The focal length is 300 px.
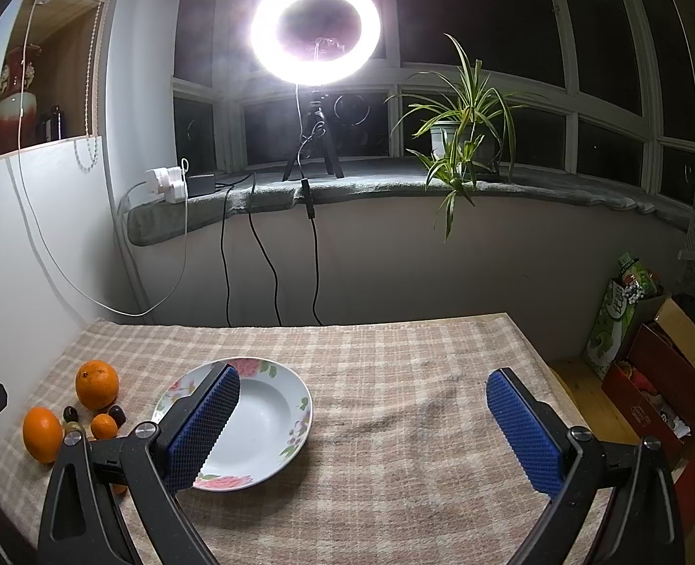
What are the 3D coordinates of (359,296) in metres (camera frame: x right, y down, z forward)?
(0.022, 0.026, 0.569)

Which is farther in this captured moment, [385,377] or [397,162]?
[397,162]

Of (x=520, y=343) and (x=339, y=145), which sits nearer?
(x=520, y=343)

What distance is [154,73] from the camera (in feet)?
1.83

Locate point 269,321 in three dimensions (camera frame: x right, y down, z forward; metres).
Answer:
(-0.163, 0.081, 0.605)

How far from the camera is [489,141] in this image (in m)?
0.43

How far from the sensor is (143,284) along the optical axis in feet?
2.00

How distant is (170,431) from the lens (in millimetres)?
66

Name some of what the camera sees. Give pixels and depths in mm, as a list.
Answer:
- floral-rimmed white plate [262,419]: 286 mm

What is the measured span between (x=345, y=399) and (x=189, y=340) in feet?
0.91

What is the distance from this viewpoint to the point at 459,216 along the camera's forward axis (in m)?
0.50

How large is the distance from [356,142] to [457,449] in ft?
4.04

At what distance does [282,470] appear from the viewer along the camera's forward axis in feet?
0.76

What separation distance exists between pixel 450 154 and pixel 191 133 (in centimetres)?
100.2

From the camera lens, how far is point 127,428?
0.848ft

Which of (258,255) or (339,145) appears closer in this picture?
(258,255)

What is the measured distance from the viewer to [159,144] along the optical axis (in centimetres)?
66.8

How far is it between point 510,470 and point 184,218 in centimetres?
64.6
